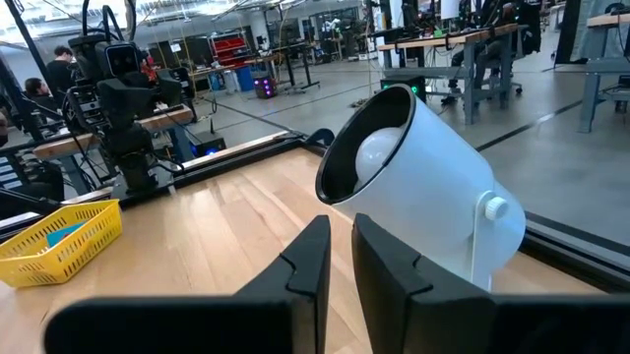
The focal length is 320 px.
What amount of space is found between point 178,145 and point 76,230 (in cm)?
157.6

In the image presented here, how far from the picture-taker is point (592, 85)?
245.9cm

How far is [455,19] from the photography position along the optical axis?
307.3 centimetres

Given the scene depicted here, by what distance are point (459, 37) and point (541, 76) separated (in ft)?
7.012

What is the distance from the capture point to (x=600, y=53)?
7.749 feet

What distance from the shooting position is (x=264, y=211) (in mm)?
518

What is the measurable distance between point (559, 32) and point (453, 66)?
2408 millimetres

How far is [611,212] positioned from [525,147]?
0.939m

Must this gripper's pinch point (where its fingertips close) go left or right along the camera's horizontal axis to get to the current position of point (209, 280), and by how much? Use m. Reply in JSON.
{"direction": "left", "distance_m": 0.136}

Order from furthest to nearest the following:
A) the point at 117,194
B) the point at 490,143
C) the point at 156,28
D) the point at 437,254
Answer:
the point at 156,28, the point at 490,143, the point at 117,194, the point at 437,254

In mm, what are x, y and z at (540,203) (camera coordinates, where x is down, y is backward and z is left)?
(160, -1794, -1285)

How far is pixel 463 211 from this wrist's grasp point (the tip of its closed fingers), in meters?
0.151

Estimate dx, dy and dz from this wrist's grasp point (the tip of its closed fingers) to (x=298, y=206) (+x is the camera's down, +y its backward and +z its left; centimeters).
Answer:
(3.3, -40.0, 3.4)

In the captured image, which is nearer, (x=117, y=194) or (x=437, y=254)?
(x=437, y=254)

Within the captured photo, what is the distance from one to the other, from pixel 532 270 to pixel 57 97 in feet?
9.995

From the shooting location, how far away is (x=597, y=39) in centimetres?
233.6

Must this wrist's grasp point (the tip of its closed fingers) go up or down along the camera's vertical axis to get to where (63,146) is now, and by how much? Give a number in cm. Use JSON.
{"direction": "up", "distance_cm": 16.3}

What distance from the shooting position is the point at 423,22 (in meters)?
3.553

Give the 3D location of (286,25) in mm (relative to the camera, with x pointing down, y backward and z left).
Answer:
(-2637, -5612, 470)

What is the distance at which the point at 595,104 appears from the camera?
2.480m

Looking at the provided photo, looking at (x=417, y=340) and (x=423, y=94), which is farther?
(x=423, y=94)

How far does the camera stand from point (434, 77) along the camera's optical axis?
3.334m

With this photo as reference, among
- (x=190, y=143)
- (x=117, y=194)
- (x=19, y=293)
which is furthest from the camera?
(x=190, y=143)

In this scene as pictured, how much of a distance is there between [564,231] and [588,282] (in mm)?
1625

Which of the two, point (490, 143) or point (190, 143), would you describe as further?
point (490, 143)

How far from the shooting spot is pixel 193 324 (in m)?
0.035

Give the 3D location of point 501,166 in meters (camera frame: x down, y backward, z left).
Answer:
(-0.058, -2.276, -1.344)
